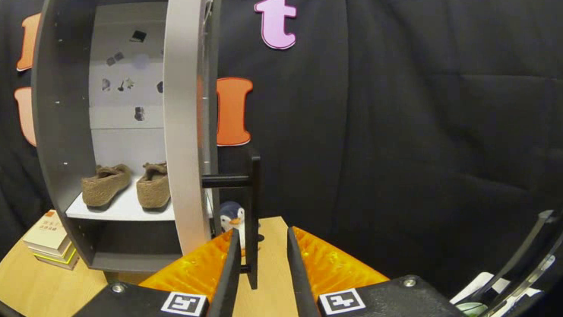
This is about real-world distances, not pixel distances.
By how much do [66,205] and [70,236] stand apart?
3.35 inches

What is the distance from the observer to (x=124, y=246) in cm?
54.6

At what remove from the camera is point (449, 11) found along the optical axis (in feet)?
1.701

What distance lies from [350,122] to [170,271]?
104.8 cm

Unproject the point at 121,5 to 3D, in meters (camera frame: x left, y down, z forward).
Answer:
(0.466, -0.500, 0.480)

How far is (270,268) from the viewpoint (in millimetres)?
691

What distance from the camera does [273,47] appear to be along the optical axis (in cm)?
86.3

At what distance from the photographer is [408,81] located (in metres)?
0.765

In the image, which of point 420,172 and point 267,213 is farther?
point 267,213

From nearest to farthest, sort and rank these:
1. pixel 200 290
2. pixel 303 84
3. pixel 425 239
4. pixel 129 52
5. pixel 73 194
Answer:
pixel 200 290, pixel 73 194, pixel 129 52, pixel 425 239, pixel 303 84

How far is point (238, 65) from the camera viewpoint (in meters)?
0.856

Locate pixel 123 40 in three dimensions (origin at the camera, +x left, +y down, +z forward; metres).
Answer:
(0.455, -0.379, 0.535)

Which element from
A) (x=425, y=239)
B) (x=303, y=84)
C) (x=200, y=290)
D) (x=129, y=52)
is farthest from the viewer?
(x=303, y=84)

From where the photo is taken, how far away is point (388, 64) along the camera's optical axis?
0.825 metres

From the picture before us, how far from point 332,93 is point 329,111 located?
0.088 metres

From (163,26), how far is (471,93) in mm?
947

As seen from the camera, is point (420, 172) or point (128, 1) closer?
point (128, 1)

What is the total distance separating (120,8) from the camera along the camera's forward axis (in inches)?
19.05

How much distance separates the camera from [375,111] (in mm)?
926

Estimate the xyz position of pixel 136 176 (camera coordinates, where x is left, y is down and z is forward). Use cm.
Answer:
(42.4, 7.4, 64.9)

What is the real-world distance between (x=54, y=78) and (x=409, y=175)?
3.573 ft

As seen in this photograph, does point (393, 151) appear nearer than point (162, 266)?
No

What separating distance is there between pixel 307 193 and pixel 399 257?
52.7cm
